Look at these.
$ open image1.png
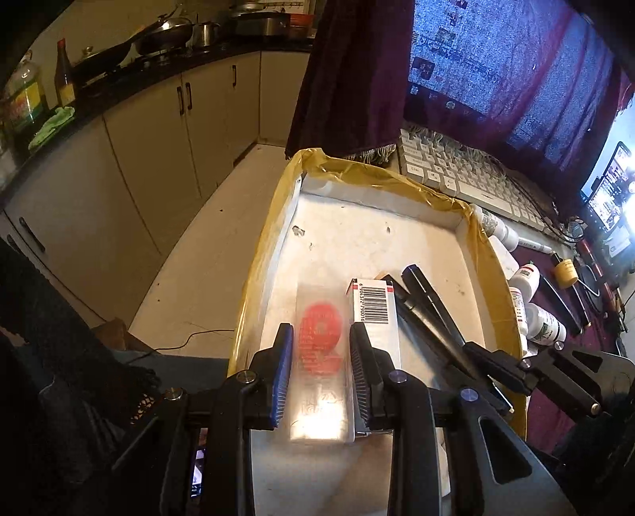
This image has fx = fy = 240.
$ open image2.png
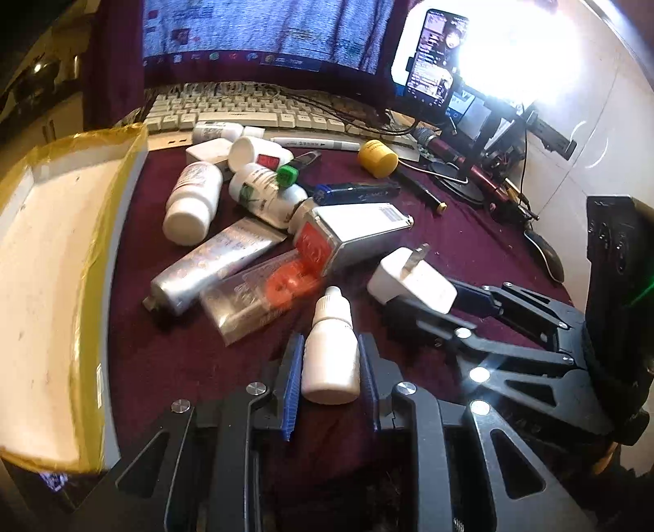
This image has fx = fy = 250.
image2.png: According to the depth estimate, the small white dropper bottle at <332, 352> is 104 millimeters from the camera.
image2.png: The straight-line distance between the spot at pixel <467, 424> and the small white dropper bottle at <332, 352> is 63 millimeters.
